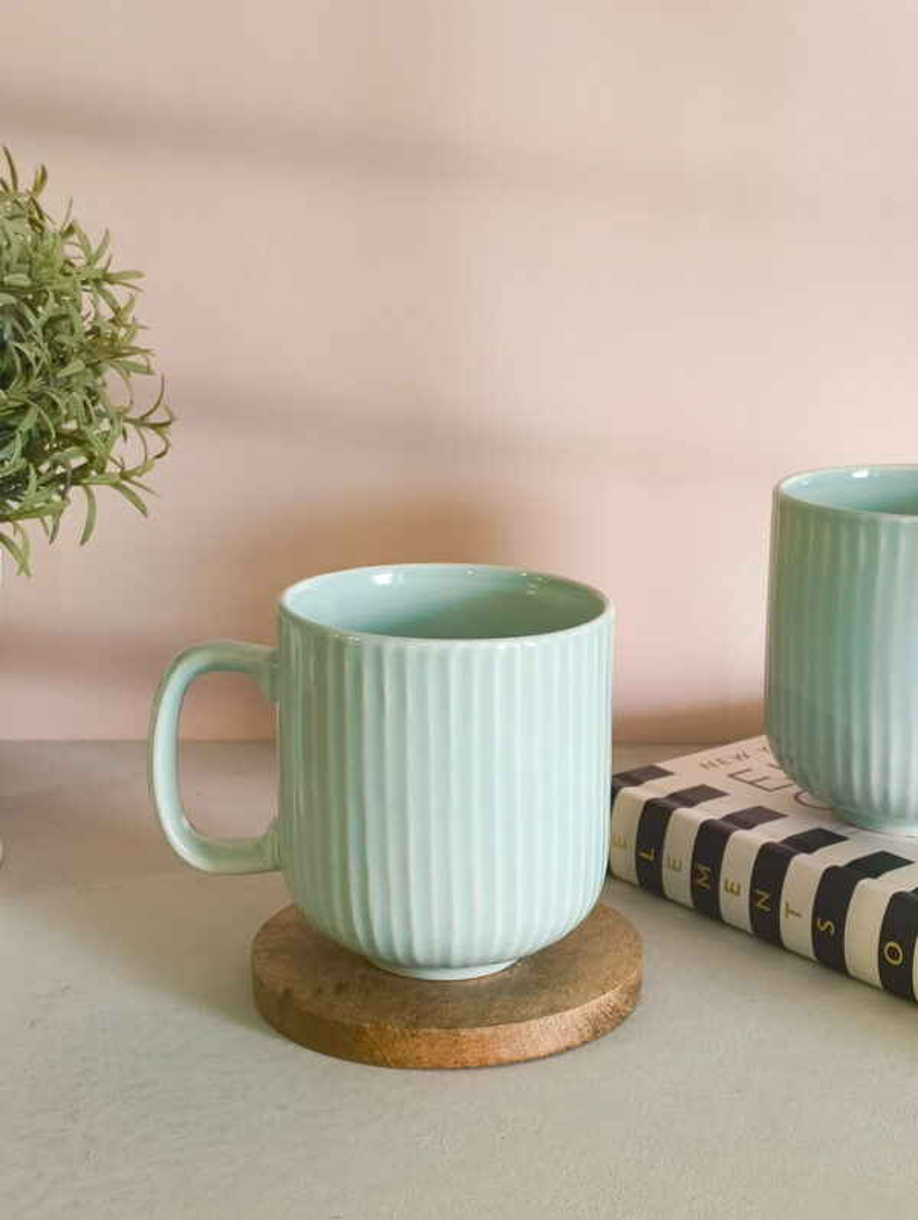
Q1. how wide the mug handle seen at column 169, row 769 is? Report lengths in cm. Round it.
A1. I'd say 4 centimetres.

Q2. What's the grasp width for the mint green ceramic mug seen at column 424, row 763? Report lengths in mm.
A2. Maybe 116 millimetres.

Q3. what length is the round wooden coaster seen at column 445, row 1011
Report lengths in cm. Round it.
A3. Somewhere around 10 centimetres.

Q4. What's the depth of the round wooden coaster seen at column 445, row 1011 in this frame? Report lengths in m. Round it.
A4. 0.59 metres, roughly.

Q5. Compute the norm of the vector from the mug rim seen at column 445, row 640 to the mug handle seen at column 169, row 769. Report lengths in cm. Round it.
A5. Straight line: 9 centimetres.

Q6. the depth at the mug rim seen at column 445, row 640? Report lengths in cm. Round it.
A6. Maybe 59 centimetres.

